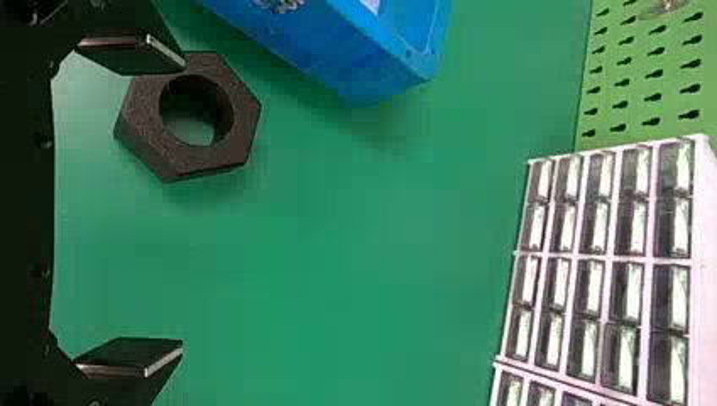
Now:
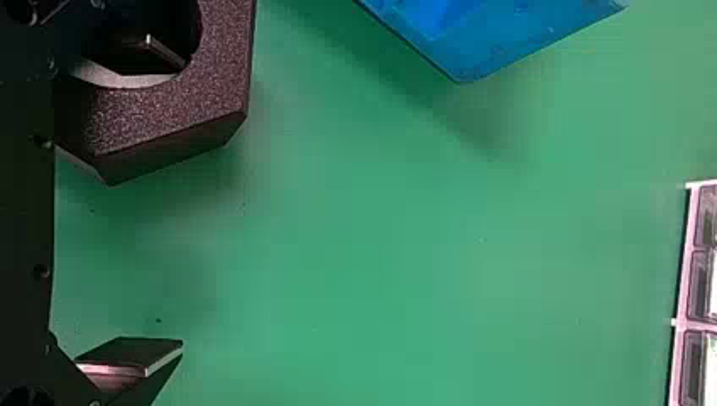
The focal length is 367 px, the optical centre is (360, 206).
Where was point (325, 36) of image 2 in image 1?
[274, 85]
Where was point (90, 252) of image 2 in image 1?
[158, 216]
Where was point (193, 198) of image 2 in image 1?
[207, 185]
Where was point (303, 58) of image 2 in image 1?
[262, 100]
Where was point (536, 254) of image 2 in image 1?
[414, 211]
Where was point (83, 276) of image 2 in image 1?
[156, 228]
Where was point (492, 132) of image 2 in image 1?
[383, 135]
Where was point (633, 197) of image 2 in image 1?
[486, 171]
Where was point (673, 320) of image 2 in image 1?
[514, 251]
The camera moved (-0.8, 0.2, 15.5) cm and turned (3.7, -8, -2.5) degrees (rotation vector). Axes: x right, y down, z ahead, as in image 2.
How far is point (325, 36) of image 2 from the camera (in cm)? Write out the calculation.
Match in image 1: (274, 85)
Lens distortion: small
Corrected for the turn = (274, 85) rotated by (-3.7, 8, 2.5) degrees = (332, 111)
Disparity in y = 111 − 36 = 75 px
Pixels from centre = 111 − 206 = -95 px
Depth = (focal length × move down − pixels from centre × move ahead) / disparity = (367 × 0.2 − (-95) × 15.5) / 75 = (73.4 − (-1472.5)) / 75 = 1545.9 / 75 = 20.6 cm
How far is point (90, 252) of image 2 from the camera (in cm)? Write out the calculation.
Match in image 1: (158, 216)
Lens distortion: small
Corrected for the turn = (158, 216) rotated by (-3.7, 8, 2.5) degrees = (219, 231)
Disparity in x = 219 − 90 = 129 px
Pixels from centre = 219 − 360 = -141 px
Depth = (focal length × move right − pixels from centre × move ahead) / disparity = (367 × (-0.8) − (-141) × 15.5) / 129 = (-293.6 − (-2185.5)) / 129 = 1891.9 / 129 = 14.7 cm
